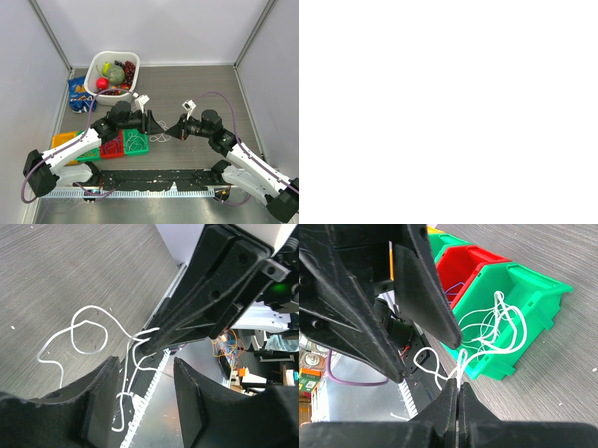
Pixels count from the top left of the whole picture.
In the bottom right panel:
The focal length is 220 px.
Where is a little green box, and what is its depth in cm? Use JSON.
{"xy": [306, 379], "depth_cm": 82.6}
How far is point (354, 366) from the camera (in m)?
0.706
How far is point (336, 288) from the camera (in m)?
0.110
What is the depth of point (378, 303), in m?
0.450
